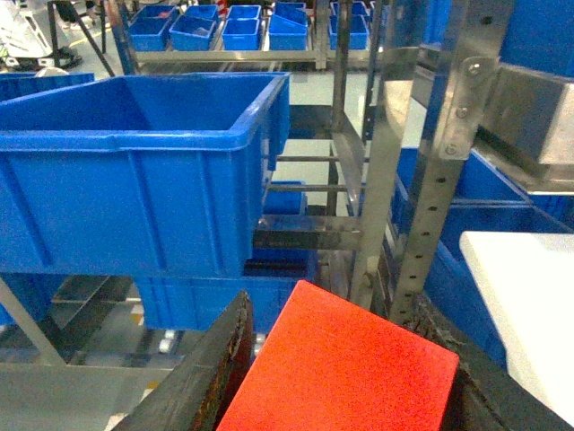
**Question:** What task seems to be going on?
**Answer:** Picking and moving a held item, perhaps sorting into bins.

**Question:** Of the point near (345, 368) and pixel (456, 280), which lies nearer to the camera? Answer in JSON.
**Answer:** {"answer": "point near (345, 368)"}

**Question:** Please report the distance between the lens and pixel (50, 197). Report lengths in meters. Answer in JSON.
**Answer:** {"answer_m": 0.350}

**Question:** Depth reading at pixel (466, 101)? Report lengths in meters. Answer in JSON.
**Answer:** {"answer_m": 0.444}

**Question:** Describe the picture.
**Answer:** A gripper with dark fingers holds a red-orange object in front of a metal frame, with a large blue bin on the left and a white surface at the lower right.

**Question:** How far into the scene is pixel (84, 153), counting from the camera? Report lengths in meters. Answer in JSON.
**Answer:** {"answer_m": 0.320}

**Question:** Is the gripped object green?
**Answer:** No, it's red-orange.

